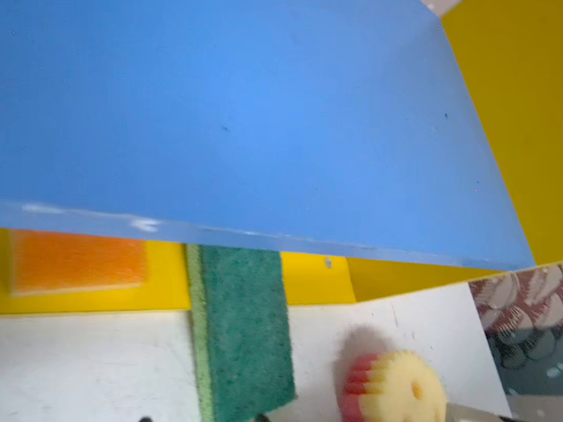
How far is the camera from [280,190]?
112 mm

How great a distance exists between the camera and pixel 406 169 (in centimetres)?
18.4

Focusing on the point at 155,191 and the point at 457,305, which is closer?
the point at 155,191

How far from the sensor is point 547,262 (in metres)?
0.27

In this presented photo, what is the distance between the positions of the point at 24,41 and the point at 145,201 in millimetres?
42

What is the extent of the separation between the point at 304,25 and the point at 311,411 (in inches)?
10.21

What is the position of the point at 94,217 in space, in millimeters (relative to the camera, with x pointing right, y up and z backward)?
(-40, -1, -68)

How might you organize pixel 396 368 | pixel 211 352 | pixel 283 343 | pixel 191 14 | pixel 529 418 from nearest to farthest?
pixel 191 14 → pixel 211 352 → pixel 283 343 → pixel 396 368 → pixel 529 418

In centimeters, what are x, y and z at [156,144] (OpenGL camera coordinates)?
(-3.1, 1.6, -8.3)

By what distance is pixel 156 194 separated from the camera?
79 millimetres

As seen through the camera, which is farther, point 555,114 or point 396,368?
point 396,368

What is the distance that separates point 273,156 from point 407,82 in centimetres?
14.5

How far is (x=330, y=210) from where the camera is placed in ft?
0.42

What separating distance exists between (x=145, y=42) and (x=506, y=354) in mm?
686

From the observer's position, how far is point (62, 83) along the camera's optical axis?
7.1 centimetres

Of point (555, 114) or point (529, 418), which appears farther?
point (529, 418)

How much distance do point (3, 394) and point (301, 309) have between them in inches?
9.12

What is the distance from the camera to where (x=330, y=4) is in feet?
0.63

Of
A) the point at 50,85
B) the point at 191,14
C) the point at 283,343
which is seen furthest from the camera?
the point at 283,343

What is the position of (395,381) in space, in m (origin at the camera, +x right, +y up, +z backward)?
(0.090, -0.134, -0.314)

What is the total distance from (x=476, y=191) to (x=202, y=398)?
20.8cm

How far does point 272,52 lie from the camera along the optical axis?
13.7cm

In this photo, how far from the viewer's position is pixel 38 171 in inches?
2.38
